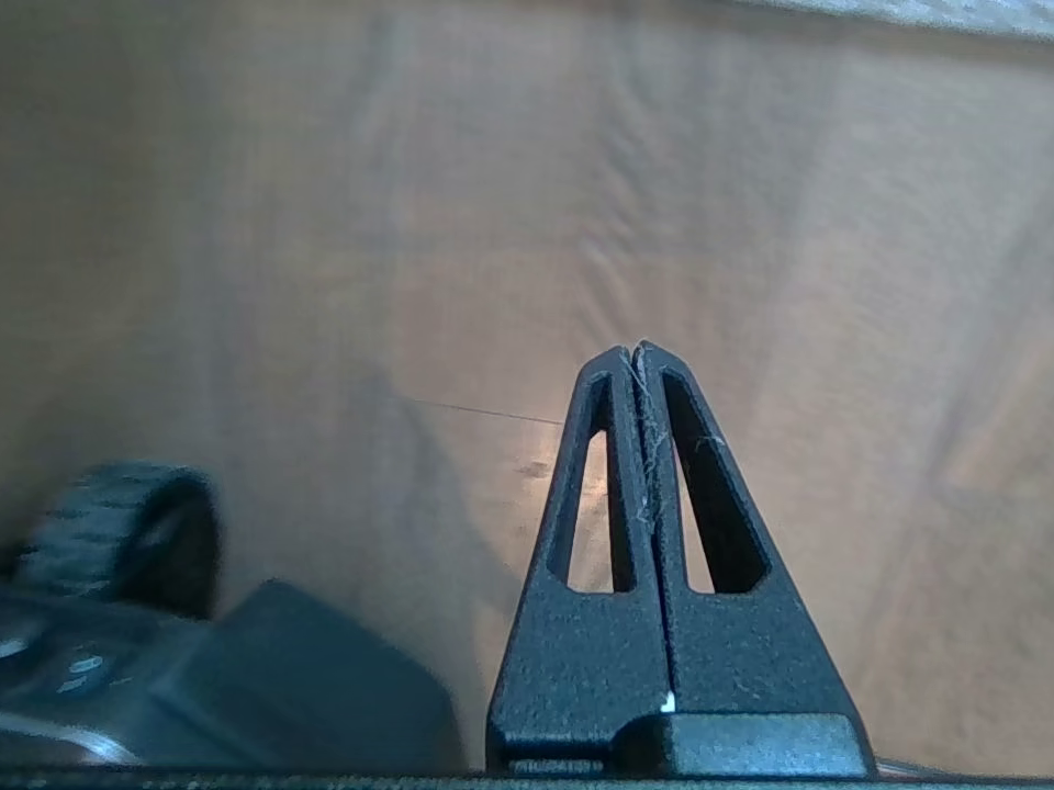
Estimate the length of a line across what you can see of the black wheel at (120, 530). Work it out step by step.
Real size: about 11.6 cm
Edge pixels: (42, 518), (218, 547)
Size in the image = sqrt((218 - 42)^2 + (547 - 518)^2) = 178 px
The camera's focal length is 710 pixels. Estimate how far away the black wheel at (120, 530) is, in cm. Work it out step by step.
Distance = focal length * real size / size in the image = 710 * 11.6 / 178 = 46.3 cm
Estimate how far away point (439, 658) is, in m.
0.59
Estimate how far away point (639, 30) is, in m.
0.39
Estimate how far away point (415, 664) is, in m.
0.57
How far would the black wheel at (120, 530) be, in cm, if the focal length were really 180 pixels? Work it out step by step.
Distance = focal length * real size / size in the image = 180 * 11.6 / 178 = 11.7 cm
